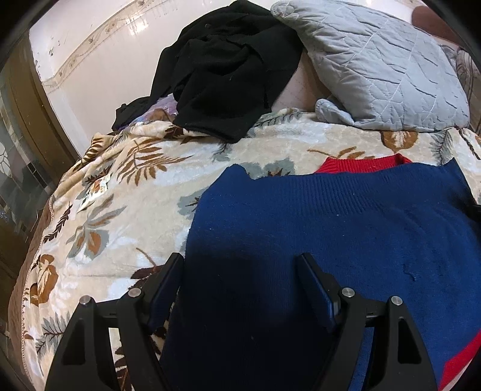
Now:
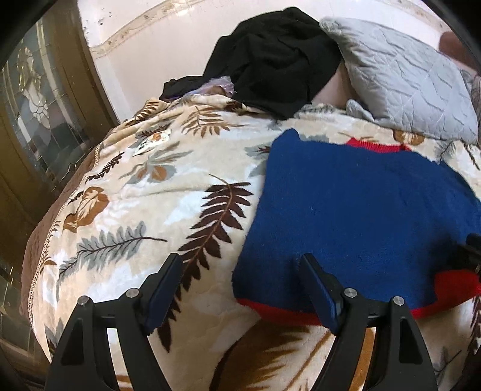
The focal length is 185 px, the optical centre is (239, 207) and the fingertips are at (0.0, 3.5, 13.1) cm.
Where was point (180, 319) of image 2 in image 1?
out of view
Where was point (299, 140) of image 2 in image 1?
[247, 180]
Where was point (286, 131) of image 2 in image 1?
[225, 172]
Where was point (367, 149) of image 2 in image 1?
[351, 173]
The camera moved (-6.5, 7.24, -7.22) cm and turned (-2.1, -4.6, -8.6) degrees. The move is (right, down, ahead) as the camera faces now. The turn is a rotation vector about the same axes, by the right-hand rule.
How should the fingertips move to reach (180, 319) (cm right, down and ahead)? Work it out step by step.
In image 1: out of view, so can't triangulate
Depth ~ 13.9 cm
Right of the camera ~ -5.4 cm
Down from the camera ~ 10.2 cm
Offset = (right, down, depth) - fingertips = (-5.4, 10.2, 13.9) - (0.0, 3.5, 13.1) = (-5.4, 6.7, 0.8) cm
Between the fingers? no
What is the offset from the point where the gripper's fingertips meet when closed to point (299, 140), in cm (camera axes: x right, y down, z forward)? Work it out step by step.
In image 1: (247, 180)
Lens distortion: too large to triangulate
Depth ~ 25.5 cm
Right of the camera ~ 8.9 cm
Down from the camera ~ -10.0 cm
Offset = (right, down, depth) - fingertips = (8.9, -10.0, 25.5) - (0.0, 3.5, 13.1) = (8.9, -13.5, 12.4) cm
Between the fingers? no
